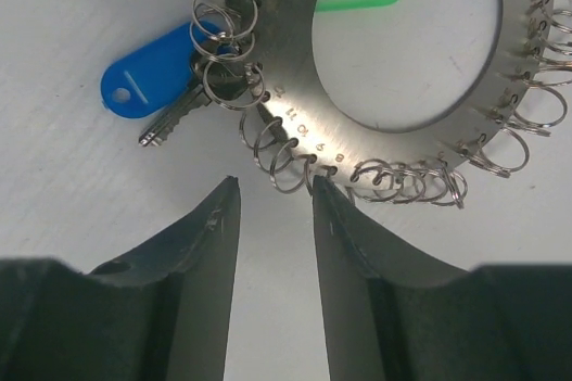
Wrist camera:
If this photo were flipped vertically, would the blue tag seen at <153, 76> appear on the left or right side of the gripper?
Left.

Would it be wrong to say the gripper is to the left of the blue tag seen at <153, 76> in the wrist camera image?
Yes.

